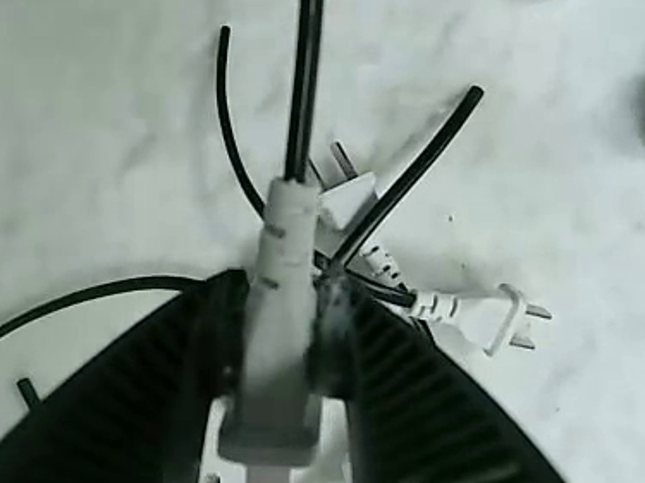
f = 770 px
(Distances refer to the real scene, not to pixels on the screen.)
Q: How far do you reckon the point at (198, 23) is from the point at (231, 200)?
A: 2.5 inches
Q: From this vantage point, how far off is the point at (12, 420)?
A: 10.0 inches
Q: what depth is the point at (198, 23) at
A: 10.5 inches
Q: Judging from the image, how far is the point at (92, 62) from the point at (138, 281)?
A: 3.0 inches
Q: What's the camera's distance to the point at (92, 62)?
A: 10.4 inches
Q: Tell me the distance between the camera and the point at (231, 200).
A: 10.4 inches
Q: Is the point at (518, 327) less than 5 inches out from the lens? Answer yes or no.
A: no
Q: Can you tell if the point at (138, 281) is more than 20 inches away from the camera? Answer yes or no.
A: no
